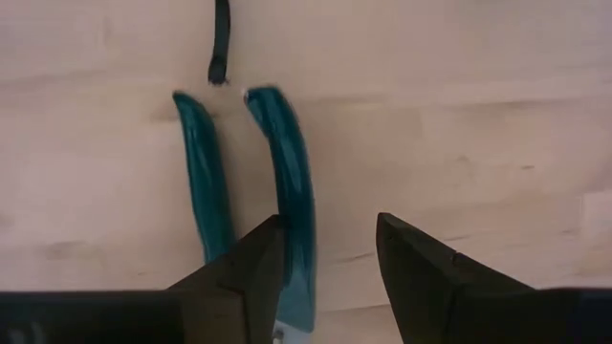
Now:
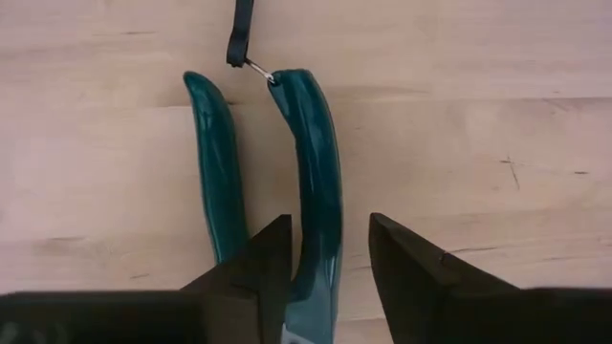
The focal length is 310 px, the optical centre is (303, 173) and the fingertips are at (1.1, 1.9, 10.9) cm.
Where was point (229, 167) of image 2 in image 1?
[215, 172]
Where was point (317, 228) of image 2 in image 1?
[293, 222]
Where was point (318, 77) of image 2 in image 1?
[289, 91]
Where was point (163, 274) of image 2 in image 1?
[157, 274]
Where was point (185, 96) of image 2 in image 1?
[175, 112]
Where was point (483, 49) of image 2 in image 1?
[434, 61]
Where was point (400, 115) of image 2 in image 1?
[363, 121]
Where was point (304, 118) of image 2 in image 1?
[276, 126]
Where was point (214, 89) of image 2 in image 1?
[199, 105]
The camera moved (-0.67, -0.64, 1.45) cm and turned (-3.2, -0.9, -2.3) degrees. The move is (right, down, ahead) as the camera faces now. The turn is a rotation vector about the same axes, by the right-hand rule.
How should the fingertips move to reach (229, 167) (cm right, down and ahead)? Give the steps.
Same point in image 1: (215, 172)
Lens distortion: small
With the camera's turn undone = (215, 172) rotated by (3.2, 0.9, 2.3) degrees = (221, 151)
Disparity in y = 151 − 167 = -16 px
Pixels from centre = 151 − 173 = -22 px
Depth = (focal length × move down − pixels from centre × move ahead) ÷ disparity = (310 × (-0.64) − (-22) × 1.45) ÷ (-16) = (-198.4 − (-31.9)) ÷ (-16) = -166.5 ÷ (-16) = 10.4 cm
Right of the camera = (x − centre x) × depth ÷ focal length = (229 − 303) × 10.4 ÷ 310 = -2.5 cm
Down from the camera = (y − centre y) × depth ÷ focal length = (167 − 173) × 10.4 ÷ 310 = -0.2 cm
Offset = (right, down, depth) − fingertips = (-2.5, -0.2, 10.4) − (1.1, 1.9, 10.9) = (-3.6, -2.1, -0.5) cm
If I closed now, would that point be between the fingertips? no
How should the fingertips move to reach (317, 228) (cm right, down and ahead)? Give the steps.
Same point in image 1: (293, 222)
Lens distortion: small
With the camera's turn undone = (293, 222) rotated by (3.2, 0.9, 2.3) degrees = (296, 204)
Disparity in y = 204 − 228 = -24 px
Pixels from centre = 204 − 173 = 31 px
Depth = (focal length × move down − pixels from centre × move ahead) ÷ disparity = (310 × (-0.64) − 31 × 1.45) ÷ (-24) = (-198.4 − 44.95) ÷ (-24) = -243.35 ÷ (-24) = 10.1 cm
Right of the camera = (x − centre x) × depth ÷ focal length = (317 − 303) × 10.1 ÷ 310 = 0.5 cm
Down from the camera = (y − centre y) × depth ÷ focal length = (228 − 173) × 10.1 ÷ 310 = 1.8 cm
Offset = (right, down, depth) − fingertips = (0.5, 1.8, 10.1) − (1.1, 1.9, 10.9) = (-0.6, -0.1, -0.8) cm
If I closed now, would that point be between the fingertips? yes
